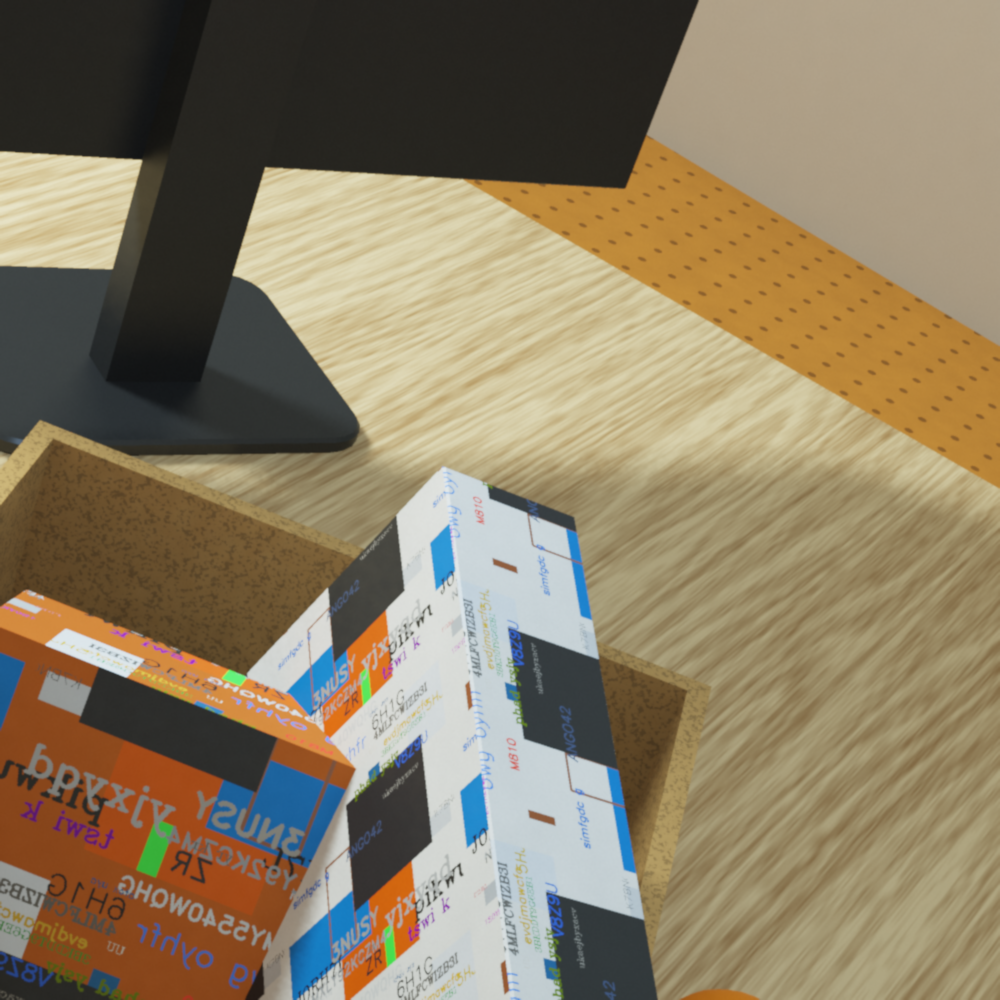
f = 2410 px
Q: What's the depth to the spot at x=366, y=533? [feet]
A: 4.1
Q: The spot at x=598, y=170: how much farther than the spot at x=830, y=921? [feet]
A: 0.9
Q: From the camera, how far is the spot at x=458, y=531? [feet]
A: 2.6
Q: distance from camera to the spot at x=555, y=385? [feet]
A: 4.7
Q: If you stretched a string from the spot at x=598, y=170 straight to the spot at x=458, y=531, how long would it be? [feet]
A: 2.0
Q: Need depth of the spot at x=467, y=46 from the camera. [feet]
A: 4.2
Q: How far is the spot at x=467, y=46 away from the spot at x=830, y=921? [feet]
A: 1.6
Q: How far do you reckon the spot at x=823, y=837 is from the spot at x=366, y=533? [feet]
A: 0.9
